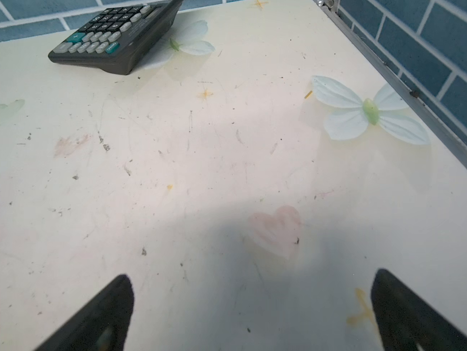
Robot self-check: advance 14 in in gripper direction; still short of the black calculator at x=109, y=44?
No.
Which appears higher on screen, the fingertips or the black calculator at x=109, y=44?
The black calculator at x=109, y=44.
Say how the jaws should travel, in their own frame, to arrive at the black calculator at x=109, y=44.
Left 0.160 m; up 0.058 m; forward 0.235 m.
